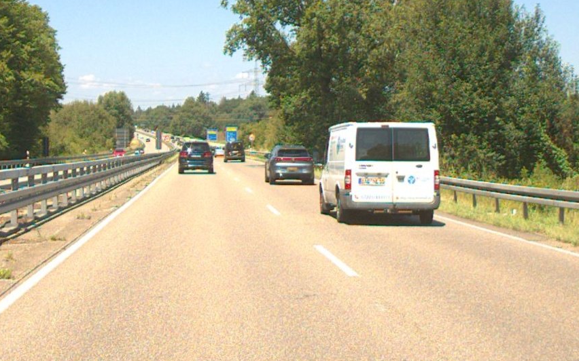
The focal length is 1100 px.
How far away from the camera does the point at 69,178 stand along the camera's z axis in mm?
28322

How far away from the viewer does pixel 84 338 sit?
29.0ft

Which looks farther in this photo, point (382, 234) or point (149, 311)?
point (382, 234)

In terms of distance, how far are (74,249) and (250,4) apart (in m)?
59.1

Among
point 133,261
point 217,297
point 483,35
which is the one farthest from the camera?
point 483,35

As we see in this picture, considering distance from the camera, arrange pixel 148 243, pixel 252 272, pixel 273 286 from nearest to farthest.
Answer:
pixel 273 286, pixel 252 272, pixel 148 243

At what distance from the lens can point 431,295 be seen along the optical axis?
38.4ft

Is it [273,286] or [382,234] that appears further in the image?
[382,234]

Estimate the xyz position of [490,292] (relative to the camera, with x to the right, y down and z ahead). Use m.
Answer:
(2.17, 1.15, 12.12)

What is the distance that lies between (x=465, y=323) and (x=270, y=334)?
195 centimetres

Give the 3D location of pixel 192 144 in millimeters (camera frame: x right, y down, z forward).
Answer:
(-5165, -1846, 58315)

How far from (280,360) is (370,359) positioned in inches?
27.5

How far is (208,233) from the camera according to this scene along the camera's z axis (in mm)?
20423

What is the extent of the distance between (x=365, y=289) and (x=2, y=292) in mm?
3947

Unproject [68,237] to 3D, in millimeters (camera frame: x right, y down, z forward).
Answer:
(-3849, 942, 18985)

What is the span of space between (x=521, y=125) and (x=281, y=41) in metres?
35.3

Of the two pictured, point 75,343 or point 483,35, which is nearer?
point 75,343

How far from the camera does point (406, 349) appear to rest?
8.58 m

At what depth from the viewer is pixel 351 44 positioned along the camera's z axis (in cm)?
7127

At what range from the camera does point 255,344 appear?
8.68 metres

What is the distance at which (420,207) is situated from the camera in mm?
20799

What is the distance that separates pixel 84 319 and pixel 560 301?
488 centimetres

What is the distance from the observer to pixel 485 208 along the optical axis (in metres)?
28.1
